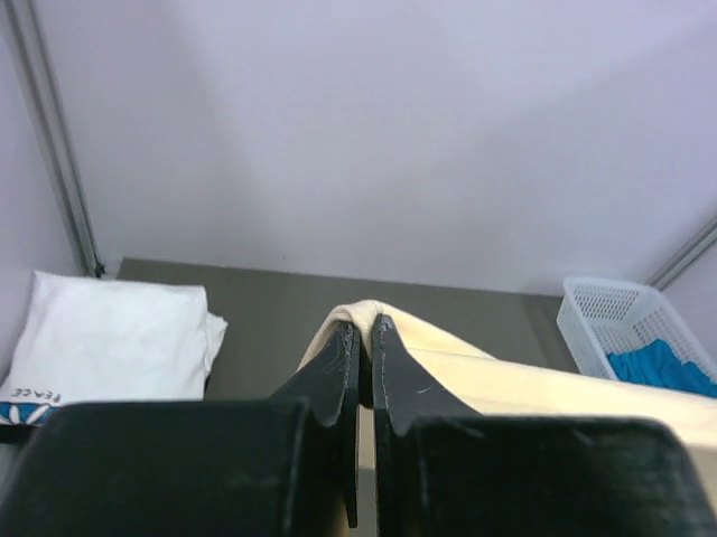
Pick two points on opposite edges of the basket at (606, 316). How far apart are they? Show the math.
True span ≈ 26.4 cm
Edge pixels: (559, 327), (689, 330)
Span in pixels = √((689 - 559)² + (330 - 327)²) = 130 px
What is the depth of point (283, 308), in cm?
81.5
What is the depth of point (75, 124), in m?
0.61
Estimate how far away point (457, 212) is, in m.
0.81
